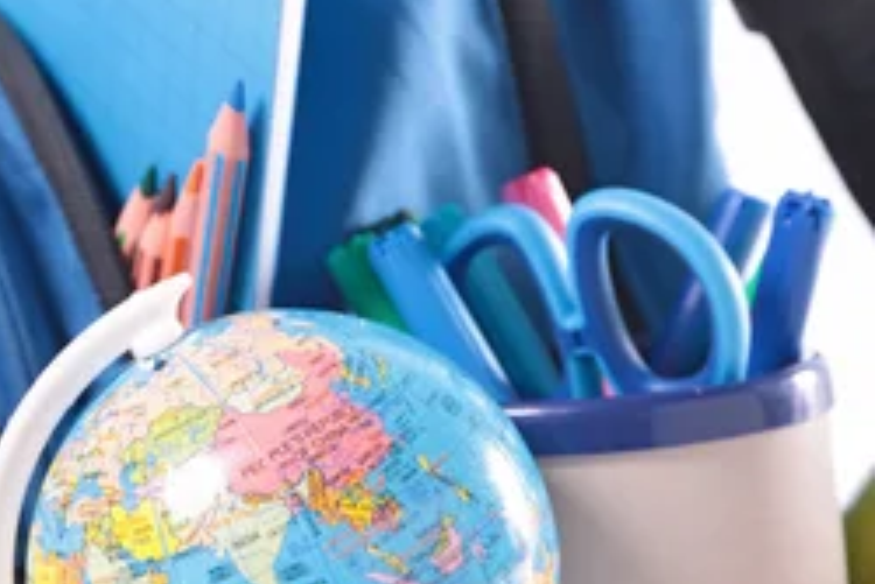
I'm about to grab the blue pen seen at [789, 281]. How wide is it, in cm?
It measures about 1.1 cm.

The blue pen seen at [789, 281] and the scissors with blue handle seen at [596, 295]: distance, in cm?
They're about 4.0 cm apart.

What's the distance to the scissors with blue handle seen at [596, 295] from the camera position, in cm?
Its depth is about 89.9 cm.

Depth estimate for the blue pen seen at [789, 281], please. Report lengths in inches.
The blue pen seen at [789, 281] sits about 35.4 in away.

